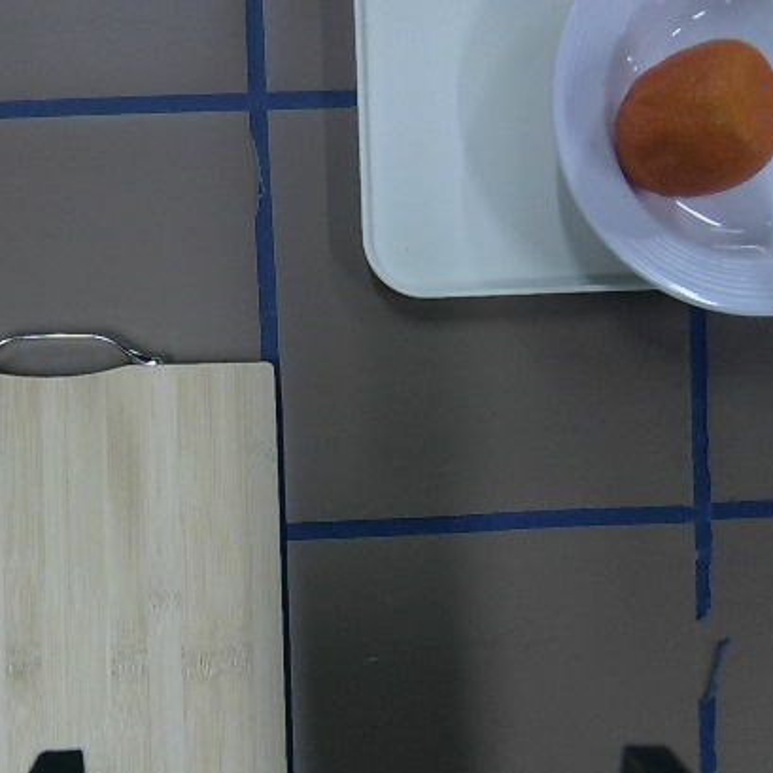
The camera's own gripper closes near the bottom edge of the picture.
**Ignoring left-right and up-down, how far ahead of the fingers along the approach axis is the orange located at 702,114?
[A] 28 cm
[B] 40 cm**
A

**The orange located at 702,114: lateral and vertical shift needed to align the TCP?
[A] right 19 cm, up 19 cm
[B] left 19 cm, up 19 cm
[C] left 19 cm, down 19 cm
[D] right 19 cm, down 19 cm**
A

